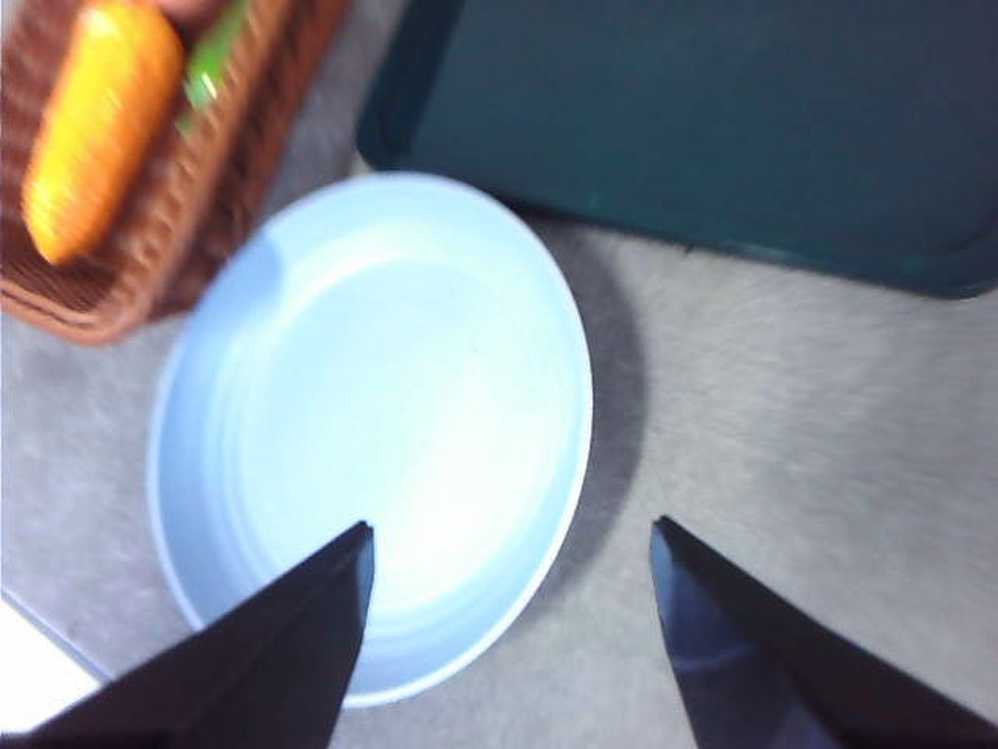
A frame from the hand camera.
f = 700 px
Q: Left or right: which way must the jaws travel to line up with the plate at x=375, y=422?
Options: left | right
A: left
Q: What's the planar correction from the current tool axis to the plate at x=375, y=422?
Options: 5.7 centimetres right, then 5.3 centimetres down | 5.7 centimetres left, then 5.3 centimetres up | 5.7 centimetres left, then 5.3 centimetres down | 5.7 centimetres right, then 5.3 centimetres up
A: 5.7 centimetres left, then 5.3 centimetres down
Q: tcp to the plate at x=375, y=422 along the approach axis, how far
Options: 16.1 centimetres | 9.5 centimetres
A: 16.1 centimetres
